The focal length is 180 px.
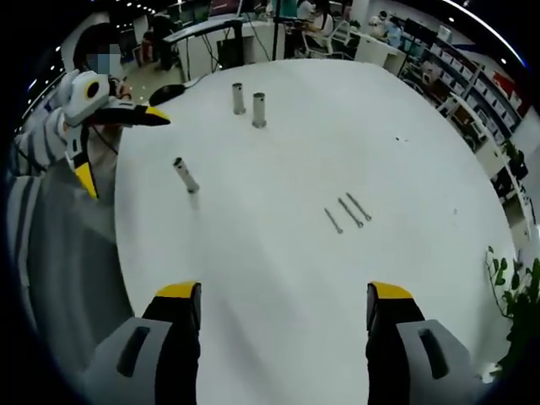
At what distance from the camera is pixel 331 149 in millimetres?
286

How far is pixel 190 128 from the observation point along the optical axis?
0.976 feet

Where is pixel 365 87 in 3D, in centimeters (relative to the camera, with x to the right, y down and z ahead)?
(28.6, -38.9, 43.9)

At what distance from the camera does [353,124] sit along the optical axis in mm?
328

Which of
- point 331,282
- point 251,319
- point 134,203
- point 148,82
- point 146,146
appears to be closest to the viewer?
point 251,319

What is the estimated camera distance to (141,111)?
180 mm

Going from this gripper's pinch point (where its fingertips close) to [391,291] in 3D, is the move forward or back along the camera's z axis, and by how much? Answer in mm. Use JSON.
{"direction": "back", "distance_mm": 59}

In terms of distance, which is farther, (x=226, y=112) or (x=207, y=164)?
(x=226, y=112)

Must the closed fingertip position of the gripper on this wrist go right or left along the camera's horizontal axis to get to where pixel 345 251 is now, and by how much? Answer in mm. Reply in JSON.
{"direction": "right", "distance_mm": 82}

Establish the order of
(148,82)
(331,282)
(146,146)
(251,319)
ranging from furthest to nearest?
(148,82), (146,146), (331,282), (251,319)

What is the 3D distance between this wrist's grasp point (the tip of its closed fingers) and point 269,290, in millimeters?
73

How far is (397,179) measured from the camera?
0.272 meters

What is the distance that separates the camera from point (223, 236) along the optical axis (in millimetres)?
212

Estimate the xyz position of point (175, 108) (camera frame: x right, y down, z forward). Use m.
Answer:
(-0.248, -0.236, 0.333)

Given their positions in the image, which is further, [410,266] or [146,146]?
[146,146]

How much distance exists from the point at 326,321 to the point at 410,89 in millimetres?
985

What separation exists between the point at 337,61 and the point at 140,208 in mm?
852

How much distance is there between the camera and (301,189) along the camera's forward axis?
0.248 metres

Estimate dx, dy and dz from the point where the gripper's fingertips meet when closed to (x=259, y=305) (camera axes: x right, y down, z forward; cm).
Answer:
(-2.6, 5.1, 5.4)

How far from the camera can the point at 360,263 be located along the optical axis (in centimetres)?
20.6

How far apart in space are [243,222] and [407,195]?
28.1cm

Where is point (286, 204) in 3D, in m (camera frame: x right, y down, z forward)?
(0.011, -0.002, 0.236)

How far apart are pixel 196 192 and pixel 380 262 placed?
0.277 m

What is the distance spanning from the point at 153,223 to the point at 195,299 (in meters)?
0.200

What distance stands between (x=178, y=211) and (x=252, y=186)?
11.2cm

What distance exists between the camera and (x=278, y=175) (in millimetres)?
255

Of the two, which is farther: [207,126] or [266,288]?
[207,126]
